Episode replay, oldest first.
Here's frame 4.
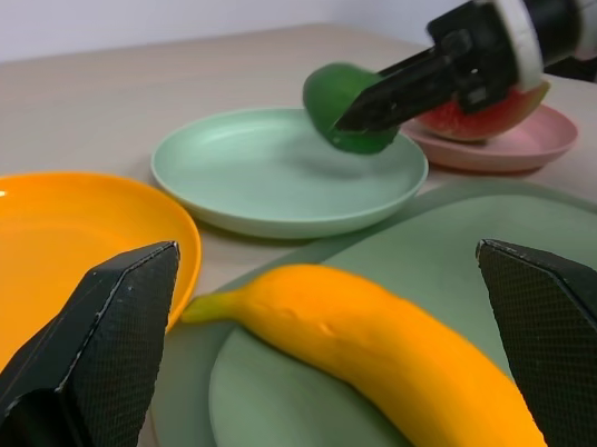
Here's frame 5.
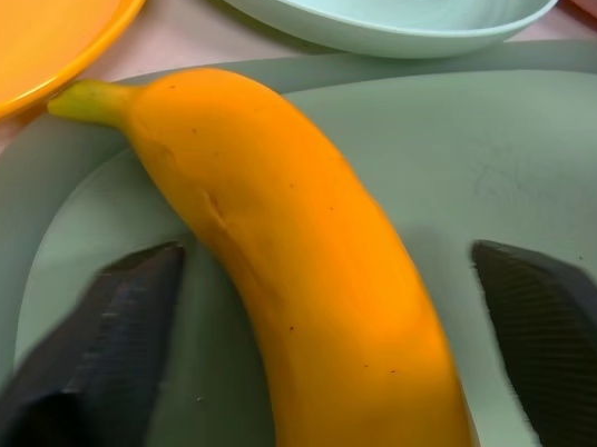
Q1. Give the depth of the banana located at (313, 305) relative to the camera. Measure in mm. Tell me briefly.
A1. Depth: 81 mm.

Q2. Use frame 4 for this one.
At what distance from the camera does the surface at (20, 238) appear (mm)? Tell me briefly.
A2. 257 mm or so.

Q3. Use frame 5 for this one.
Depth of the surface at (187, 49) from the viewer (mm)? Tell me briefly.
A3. 144 mm, roughly.

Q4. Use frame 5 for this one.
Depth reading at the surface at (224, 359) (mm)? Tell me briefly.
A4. That's 96 mm.

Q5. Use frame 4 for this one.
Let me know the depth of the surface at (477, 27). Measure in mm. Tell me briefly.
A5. Around 232 mm.

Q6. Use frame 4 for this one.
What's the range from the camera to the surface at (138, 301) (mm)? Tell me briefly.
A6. Its depth is about 77 mm.

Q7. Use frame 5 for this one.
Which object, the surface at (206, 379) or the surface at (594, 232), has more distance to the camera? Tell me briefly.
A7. The surface at (594, 232) lies farther out.

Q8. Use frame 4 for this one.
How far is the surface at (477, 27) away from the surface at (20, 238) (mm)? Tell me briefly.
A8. About 286 mm.

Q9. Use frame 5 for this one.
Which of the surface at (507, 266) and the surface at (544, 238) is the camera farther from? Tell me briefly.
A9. It would be the surface at (544, 238).

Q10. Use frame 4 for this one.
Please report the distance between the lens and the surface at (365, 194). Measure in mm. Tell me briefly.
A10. About 311 mm.

